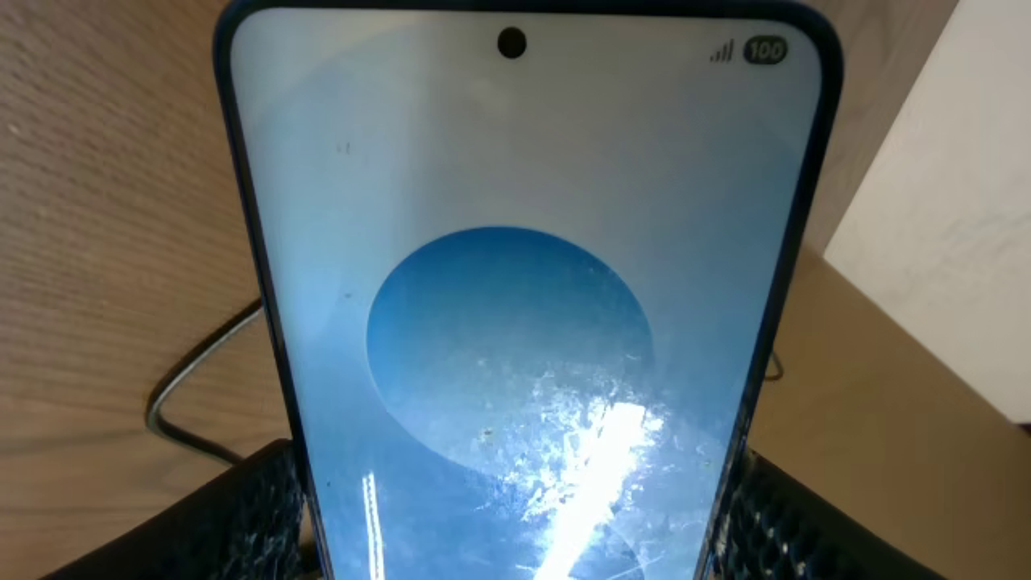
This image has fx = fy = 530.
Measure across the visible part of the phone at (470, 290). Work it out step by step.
Actual size ≈ 7.2 cm
Opposite edges: (263, 290), (785, 290)
Apparent size = 785 − 263 = 522 px
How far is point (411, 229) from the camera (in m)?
0.068
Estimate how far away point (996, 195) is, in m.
0.498
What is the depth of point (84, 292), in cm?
16.3
